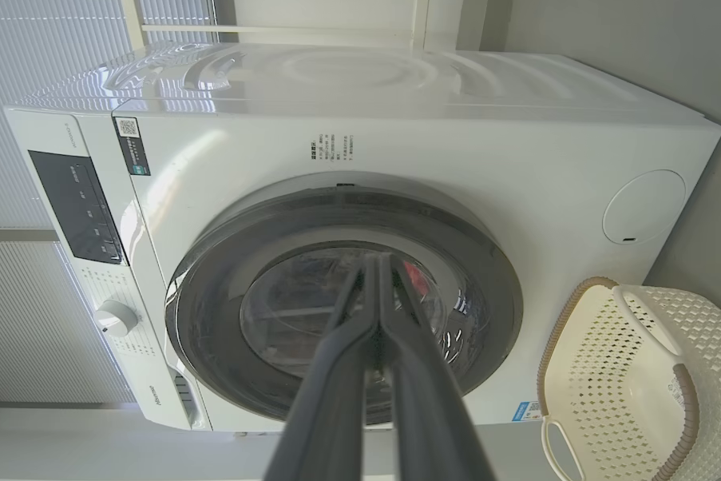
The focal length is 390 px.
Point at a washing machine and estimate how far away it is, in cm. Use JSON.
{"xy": [240, 164], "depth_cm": 40.1}
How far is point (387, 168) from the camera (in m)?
0.41
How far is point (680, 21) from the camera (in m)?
0.49
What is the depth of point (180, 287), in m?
0.43
